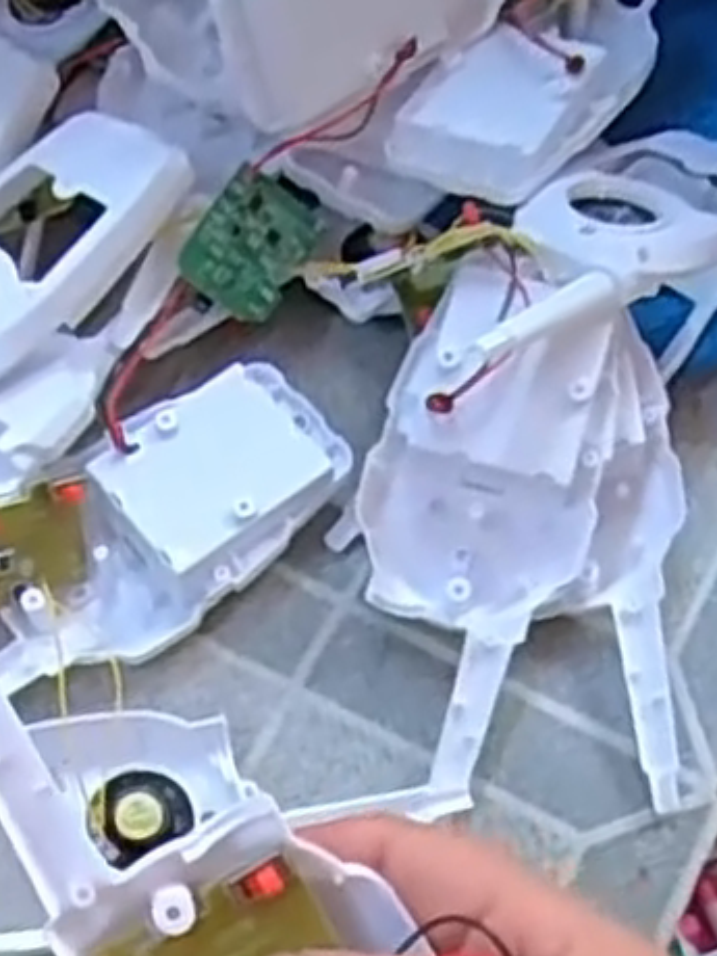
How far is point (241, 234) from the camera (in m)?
0.438
